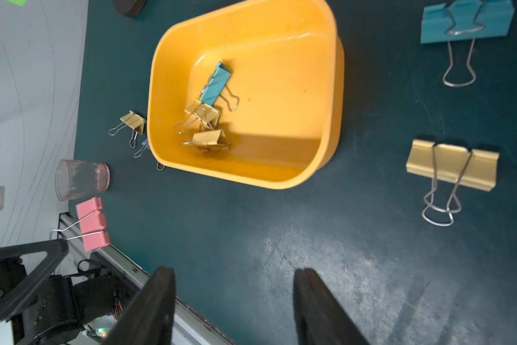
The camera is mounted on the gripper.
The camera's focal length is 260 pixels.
[request] Which way is the teal clip @ [215, 83], left or right of the gripper jaws?
[reply] left
[request] Robot, how far forward along the tool axis is the teal clip @ [215, 83] from your fingertips? Measure in cm. No need to be exact. Leave out the unit.
[reply] 27
